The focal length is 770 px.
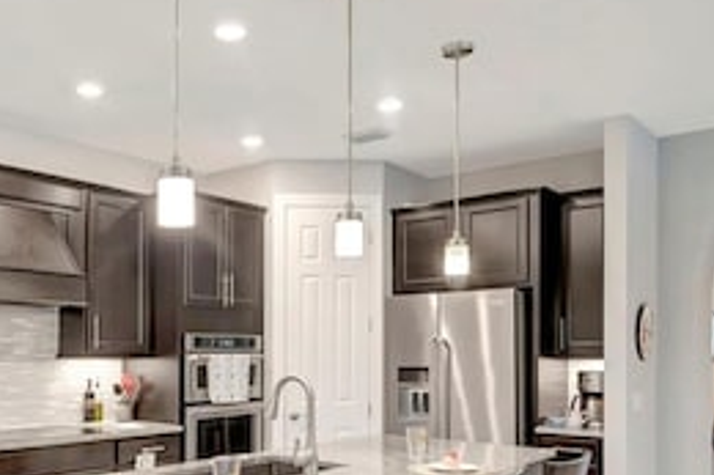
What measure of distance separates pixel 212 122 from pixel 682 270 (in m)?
3.05

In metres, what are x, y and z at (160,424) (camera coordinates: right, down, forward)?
(-1.27, 1.20, 4.69)

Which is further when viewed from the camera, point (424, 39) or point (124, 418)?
point (124, 418)

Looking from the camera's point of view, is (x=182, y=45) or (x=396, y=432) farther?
(x=396, y=432)

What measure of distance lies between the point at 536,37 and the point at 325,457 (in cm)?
205

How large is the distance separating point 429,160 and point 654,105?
5.09 ft

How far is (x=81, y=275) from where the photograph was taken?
444 cm

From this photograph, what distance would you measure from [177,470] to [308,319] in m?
2.70

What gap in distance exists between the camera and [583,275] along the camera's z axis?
17.1 feet

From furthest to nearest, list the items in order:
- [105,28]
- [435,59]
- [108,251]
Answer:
1. [108,251]
2. [435,59]
3. [105,28]

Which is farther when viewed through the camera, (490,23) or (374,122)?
(374,122)

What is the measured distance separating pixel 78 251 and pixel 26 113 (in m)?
0.84

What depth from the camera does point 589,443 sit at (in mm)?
4867

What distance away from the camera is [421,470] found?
9.59 feet

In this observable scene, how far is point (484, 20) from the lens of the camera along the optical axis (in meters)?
3.54

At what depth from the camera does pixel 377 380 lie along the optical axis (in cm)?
547

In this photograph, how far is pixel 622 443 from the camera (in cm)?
470

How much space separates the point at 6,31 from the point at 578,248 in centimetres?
364

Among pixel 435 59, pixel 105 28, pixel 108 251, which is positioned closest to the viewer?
pixel 105 28

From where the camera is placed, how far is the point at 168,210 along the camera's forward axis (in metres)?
2.45

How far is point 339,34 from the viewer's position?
3.57 meters

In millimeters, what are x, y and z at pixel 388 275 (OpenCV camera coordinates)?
(185, 307, 5718)

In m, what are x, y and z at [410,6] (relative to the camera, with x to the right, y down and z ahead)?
(0.17, -0.89, 3.35)
